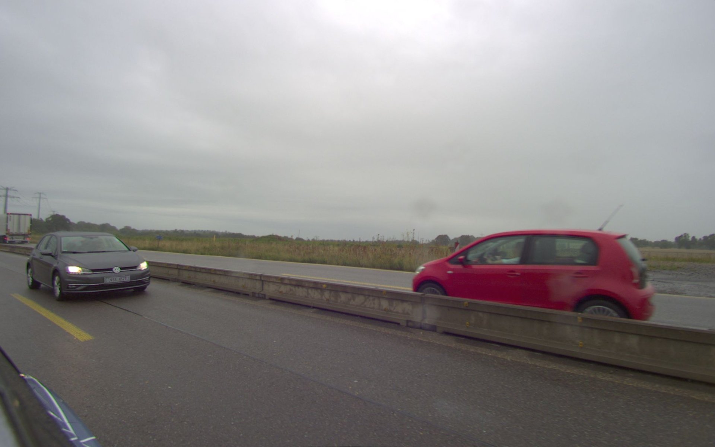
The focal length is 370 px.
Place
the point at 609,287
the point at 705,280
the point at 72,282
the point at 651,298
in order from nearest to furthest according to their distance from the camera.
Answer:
1. the point at 705,280
2. the point at 651,298
3. the point at 609,287
4. the point at 72,282

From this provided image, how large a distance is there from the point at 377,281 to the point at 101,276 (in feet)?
23.0

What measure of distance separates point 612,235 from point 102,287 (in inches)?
422

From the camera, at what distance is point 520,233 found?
5442mm

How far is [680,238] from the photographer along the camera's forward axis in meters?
4.31

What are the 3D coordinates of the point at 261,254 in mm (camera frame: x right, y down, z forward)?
(-5227, 1832, 21429)

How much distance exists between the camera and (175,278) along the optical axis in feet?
35.3

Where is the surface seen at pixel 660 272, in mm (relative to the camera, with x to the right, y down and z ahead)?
(3615, 574, 4360)

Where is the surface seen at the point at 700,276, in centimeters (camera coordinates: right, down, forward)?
(386, 58, 412)

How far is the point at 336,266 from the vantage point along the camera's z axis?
686 inches

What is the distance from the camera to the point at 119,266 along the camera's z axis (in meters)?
9.40

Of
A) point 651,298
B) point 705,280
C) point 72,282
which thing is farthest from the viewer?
point 72,282

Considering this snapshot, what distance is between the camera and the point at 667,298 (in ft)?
14.1

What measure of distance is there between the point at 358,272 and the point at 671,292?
9786mm

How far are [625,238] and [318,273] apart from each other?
989 cm

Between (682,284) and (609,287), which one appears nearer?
(682,284)

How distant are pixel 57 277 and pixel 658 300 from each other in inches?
435

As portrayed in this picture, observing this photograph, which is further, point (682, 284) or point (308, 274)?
point (308, 274)

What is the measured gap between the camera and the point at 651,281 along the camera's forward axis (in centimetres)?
439

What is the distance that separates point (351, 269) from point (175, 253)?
61.2 ft

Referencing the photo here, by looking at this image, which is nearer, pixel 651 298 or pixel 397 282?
pixel 651 298

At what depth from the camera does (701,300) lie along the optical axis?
4122 mm

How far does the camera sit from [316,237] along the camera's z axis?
116ft
